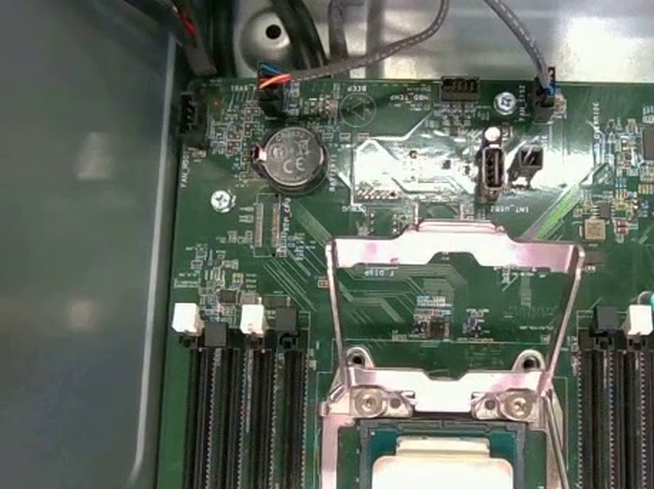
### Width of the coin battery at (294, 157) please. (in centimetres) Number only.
2.2

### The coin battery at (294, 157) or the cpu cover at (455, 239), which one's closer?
cpu cover

